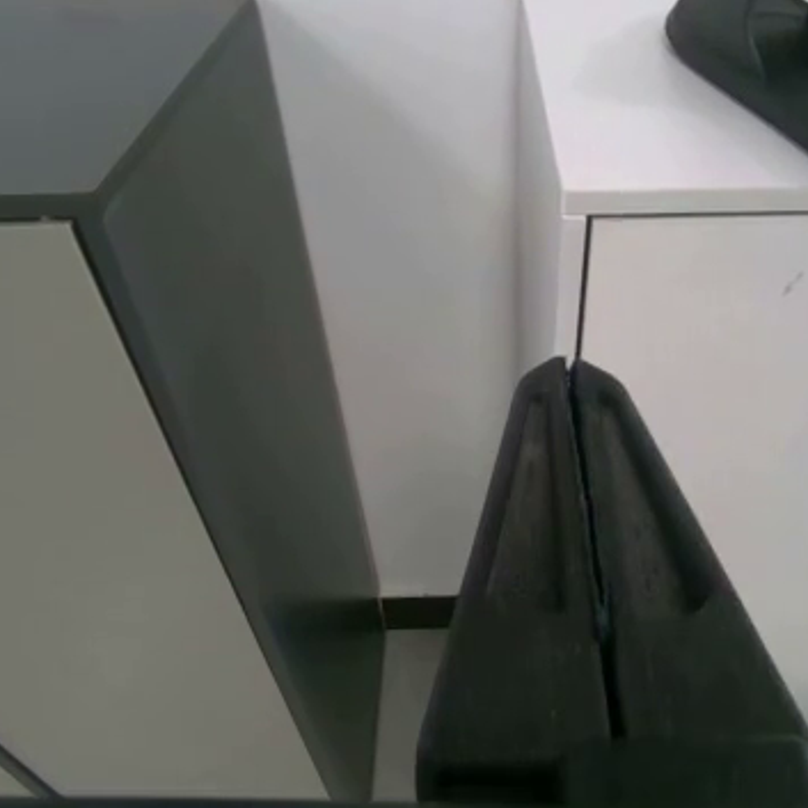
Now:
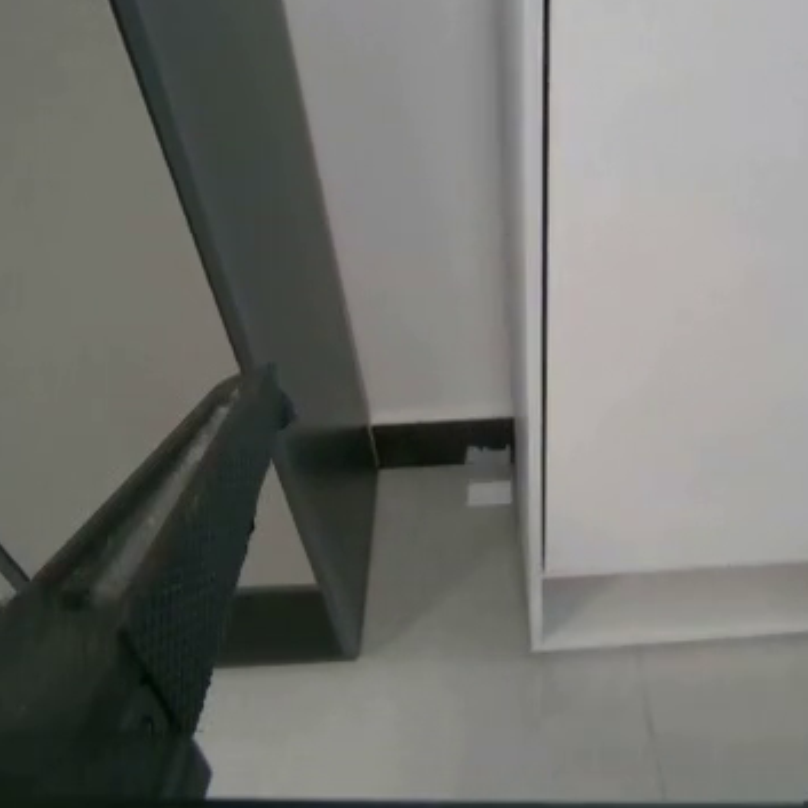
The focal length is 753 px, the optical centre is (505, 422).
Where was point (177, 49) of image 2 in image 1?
[243, 510]
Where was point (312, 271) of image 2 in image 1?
[335, 527]
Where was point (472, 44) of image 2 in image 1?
[487, 342]
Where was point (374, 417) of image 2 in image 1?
[384, 588]
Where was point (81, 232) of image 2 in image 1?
[155, 629]
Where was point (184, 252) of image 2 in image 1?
[240, 640]
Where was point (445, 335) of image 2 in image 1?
[450, 532]
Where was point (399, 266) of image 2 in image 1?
[411, 486]
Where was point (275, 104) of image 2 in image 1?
[311, 420]
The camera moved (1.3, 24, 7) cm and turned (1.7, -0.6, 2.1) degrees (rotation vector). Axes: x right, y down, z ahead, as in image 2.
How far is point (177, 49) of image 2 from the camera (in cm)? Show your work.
Same point in image 1: (243, 510)
Lens distortion: small
With the camera's turn undone = (243, 510) rotated by (-1.7, 0.6, -2.1) degrees = (255, 542)
Disparity in y = 542 - 49 = 493 px
Pixels from centre = 542 - 422 = 120 px
Depth = (focal length * move down - pixels from centre * move ahead) / disparity = (753 * 24 - 120 * 7) / 493 = (18072 - 840) / 493 = 17232 / 493 = 35.0 cm
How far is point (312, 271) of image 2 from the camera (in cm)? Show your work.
Same point in image 1: (335, 527)
Lens distortion: small
With the camera's turn undone = (335, 527) rotated by (-1.7, 0.6, -2.1) degrees = (347, 556)
Disparity in y = 556 - 271 = 285 px
Pixels from centre = 556 - 422 = 134 px
Depth = (focal length * move down - pixels from centre * move ahead) / disparity = (753 * 24 - 134 * 7) / 285 = (18072 - 938) / 285 = 17134 / 285 = 60.1 cm
